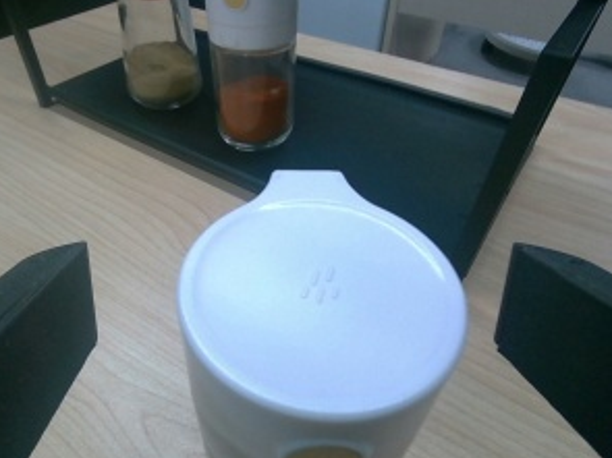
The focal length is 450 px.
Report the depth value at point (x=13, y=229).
Roughly 0.302 metres.
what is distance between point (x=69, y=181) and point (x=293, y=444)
Roughly 0.333 metres.
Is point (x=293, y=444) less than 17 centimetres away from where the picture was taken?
Yes.
